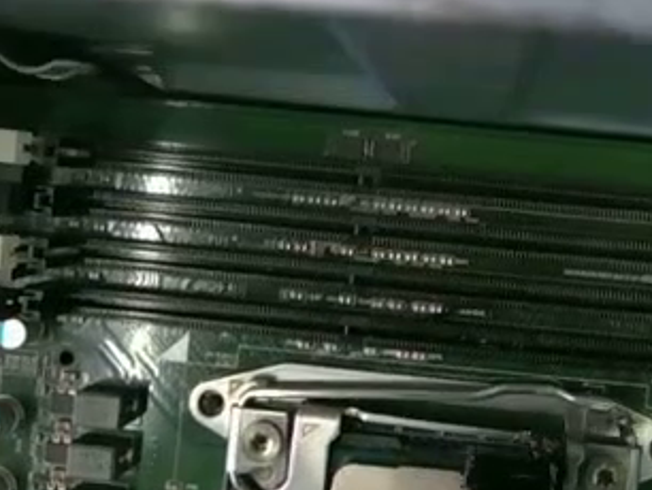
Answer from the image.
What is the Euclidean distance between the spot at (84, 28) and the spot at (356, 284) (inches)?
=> 2.9 in
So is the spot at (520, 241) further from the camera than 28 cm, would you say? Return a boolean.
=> false
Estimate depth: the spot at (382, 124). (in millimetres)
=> 178 mm
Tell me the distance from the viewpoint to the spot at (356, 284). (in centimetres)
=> 18.0 cm
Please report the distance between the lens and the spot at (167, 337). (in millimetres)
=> 189 mm
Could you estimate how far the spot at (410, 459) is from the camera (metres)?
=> 0.176 m
